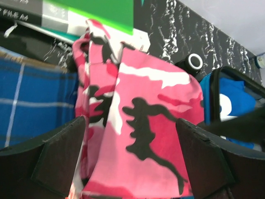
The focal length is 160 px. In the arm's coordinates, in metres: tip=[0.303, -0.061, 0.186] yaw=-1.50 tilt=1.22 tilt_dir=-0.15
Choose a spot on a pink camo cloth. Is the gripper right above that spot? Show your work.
Pink camo cloth: pixel (141, 124)
Going straight down, the gripper lands at: (100, 130)
Offset right in the image ≈ 0.070 m
Offset up in the image ≈ 0.015 m
Image right, in the arm's axes = (cos(yaw), sin(yaw)) = (cos(-1.50), sin(-1.50)) = (0.071, -0.997)
Image up, in the arm's axes = (-sin(yaw), cos(yaw)) = (0.997, 0.071)
Move = offset right × image right + offset up × image up = 0.070 × (0.071, -0.997) + 0.015 × (0.997, 0.071) = (0.020, -0.069) m
New position = tip + move = (0.303, -0.061) + (0.020, -0.069) = (0.323, -0.130) m
Distance to move = √(0.020² + (-0.069)²) = 0.072 m
Lined up (within 0.02 m)? 0.072 ≥ 0.02, so no
